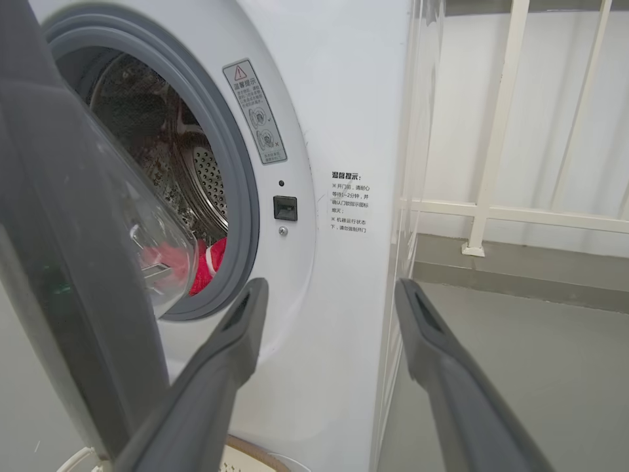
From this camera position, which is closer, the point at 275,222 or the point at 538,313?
the point at 275,222

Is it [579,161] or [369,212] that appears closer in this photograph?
[369,212]

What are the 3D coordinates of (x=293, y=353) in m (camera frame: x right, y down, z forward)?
(-0.021, 0.117, 0.316)

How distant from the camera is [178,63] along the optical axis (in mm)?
259

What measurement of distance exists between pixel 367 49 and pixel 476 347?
29.27 inches

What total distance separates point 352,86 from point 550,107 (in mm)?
947

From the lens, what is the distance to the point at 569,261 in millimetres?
975

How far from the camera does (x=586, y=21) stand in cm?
76.4

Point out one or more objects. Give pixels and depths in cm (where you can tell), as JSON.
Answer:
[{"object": "white railing", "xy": [557, 209], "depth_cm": 93.8}, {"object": "white washing machine", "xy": [328, 130], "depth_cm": 22.2}, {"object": "door", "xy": [34, 229]}]

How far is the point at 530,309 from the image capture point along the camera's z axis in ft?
2.793

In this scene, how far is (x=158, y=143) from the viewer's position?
0.643 meters

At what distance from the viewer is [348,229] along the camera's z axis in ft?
0.801

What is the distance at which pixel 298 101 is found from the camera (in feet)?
0.725

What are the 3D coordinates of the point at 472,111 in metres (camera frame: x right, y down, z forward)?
(0.460, -0.364, 0.915)

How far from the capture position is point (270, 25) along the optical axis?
0.209 m

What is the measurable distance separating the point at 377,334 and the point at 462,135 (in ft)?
2.861

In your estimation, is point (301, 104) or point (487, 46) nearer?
point (301, 104)

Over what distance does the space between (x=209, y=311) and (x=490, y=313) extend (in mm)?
779
